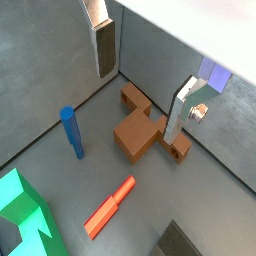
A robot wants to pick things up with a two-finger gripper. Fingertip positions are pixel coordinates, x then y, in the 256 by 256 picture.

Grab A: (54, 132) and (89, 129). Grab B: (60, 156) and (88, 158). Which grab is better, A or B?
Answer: A

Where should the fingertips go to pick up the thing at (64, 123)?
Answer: [[59, 135], [83, 122]]

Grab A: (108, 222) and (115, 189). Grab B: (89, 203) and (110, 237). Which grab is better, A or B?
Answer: B

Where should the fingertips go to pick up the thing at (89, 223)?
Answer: [[104, 193], [120, 218]]

